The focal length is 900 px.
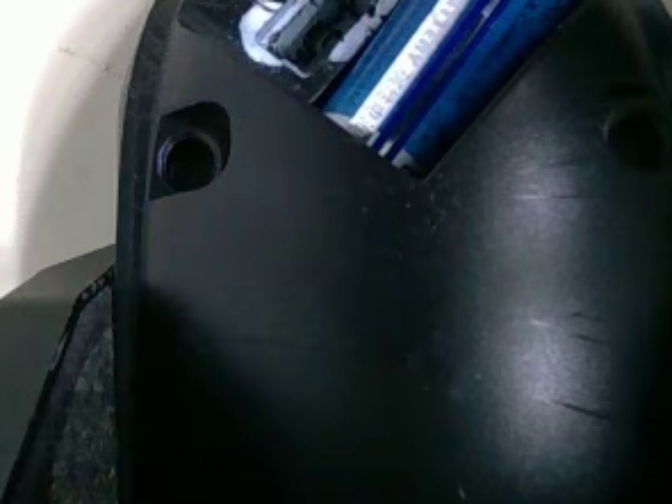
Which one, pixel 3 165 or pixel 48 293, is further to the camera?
pixel 3 165

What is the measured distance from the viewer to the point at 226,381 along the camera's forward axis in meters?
0.08

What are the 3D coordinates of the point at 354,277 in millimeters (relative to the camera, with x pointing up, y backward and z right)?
(-2, -80, 2)

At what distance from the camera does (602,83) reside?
84 millimetres

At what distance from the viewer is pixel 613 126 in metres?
0.08

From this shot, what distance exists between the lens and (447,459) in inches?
3.08

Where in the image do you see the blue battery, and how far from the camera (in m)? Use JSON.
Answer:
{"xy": [474, 17], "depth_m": 0.086}

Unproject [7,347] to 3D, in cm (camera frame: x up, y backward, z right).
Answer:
(-0.8, -7.1, -2.6)

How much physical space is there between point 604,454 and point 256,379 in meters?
0.03

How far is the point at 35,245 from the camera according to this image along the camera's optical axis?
10.6 cm

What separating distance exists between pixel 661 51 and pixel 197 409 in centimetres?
5.4

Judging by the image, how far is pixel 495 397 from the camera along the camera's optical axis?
0.259ft

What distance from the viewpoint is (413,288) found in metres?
0.08

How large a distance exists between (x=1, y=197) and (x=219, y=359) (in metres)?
0.04

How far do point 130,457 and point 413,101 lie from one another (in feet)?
0.13

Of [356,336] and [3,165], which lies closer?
[356,336]

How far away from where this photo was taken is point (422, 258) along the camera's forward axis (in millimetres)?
81
